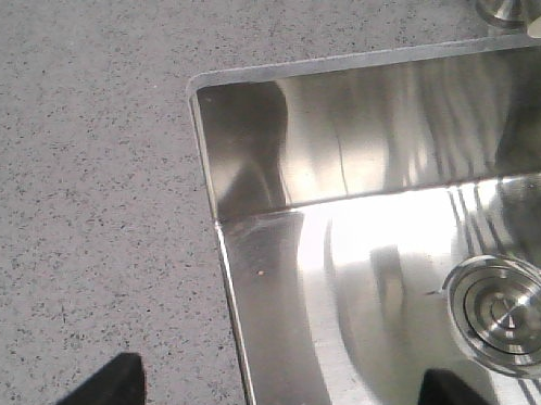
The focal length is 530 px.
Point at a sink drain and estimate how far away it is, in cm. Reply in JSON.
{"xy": [513, 320], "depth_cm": 56.5}
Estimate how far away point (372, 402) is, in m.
0.519
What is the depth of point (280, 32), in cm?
46.4
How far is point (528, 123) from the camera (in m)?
0.575
